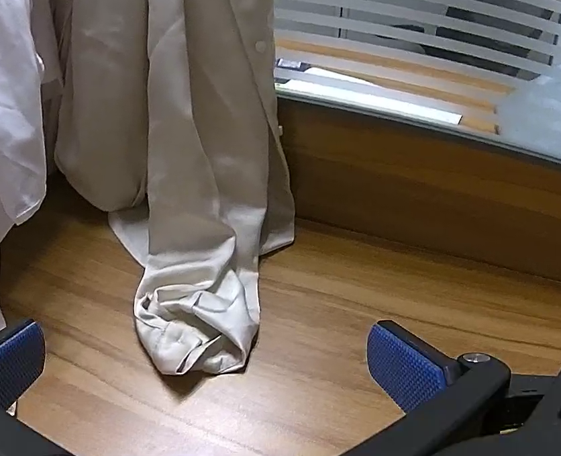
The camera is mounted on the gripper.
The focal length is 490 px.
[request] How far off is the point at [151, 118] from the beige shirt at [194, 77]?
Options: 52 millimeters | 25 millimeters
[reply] 52 millimeters
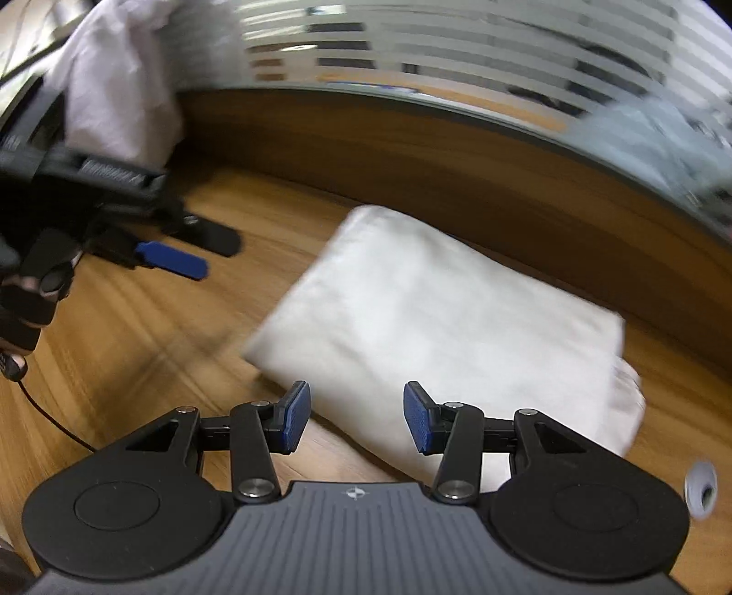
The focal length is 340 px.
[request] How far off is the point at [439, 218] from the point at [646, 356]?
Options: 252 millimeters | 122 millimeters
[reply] 252 millimeters
